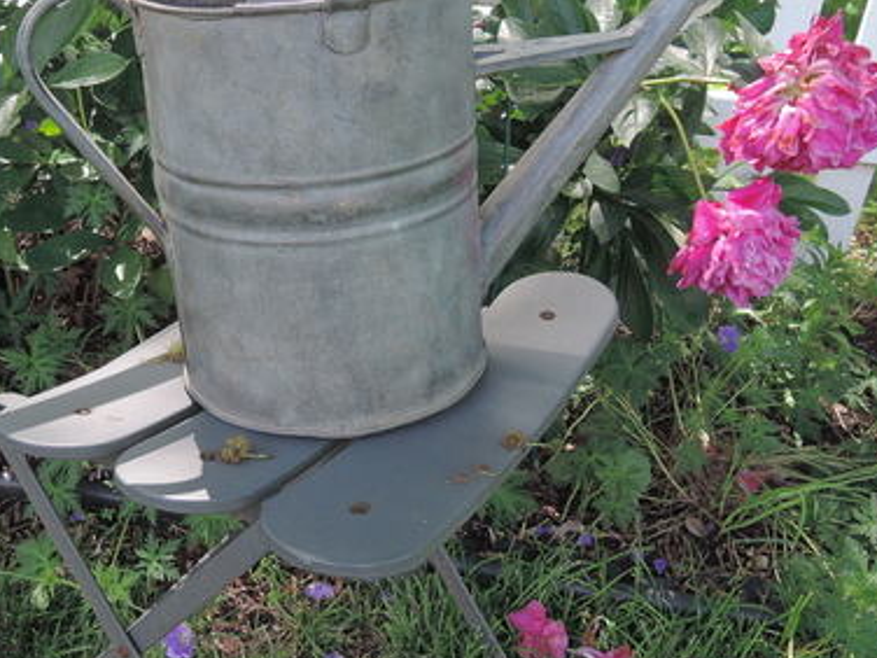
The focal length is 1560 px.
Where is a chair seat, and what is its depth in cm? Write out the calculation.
Position in the image: (446, 446)
Endpoints: (302, 568), (609, 292)
Size in pixels = √((609 − 302)² + (568 − 292)²) = 413 px
True size ≈ 27.4 cm
Distance = focal length × true size ÷ size in pixels = 1560 × 27.4 ÷ 413 = 103.5 cm
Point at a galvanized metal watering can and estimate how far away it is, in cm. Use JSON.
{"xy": [360, 127], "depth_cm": 99.2}
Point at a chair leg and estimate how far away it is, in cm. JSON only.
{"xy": [150, 626], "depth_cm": 111.4}
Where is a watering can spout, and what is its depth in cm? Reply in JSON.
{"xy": [651, 31], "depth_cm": 112.0}
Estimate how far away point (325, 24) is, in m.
0.950
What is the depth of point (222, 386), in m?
1.086
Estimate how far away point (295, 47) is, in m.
0.961
